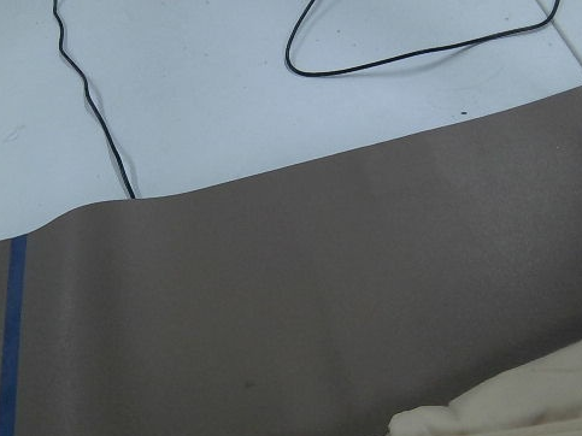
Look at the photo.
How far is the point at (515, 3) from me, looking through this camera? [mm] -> 512 millimetres or so.
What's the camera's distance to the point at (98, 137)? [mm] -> It's about 500 millimetres away.
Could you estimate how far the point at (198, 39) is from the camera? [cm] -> Its depth is about 55.1 centimetres.
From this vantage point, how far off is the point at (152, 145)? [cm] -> The camera is 48.6 centimetres from the point at (152, 145).
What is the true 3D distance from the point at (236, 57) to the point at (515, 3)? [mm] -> Roughly 252 millimetres.
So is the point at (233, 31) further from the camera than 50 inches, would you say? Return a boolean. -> False
